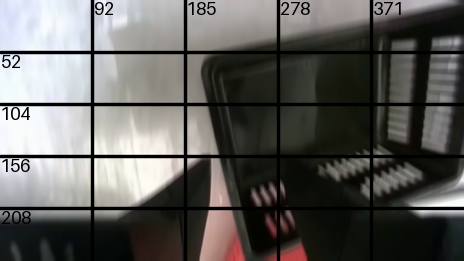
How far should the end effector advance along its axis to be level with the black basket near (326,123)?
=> about 6.9 cm
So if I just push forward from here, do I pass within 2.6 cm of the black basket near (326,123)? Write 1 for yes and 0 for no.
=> 0
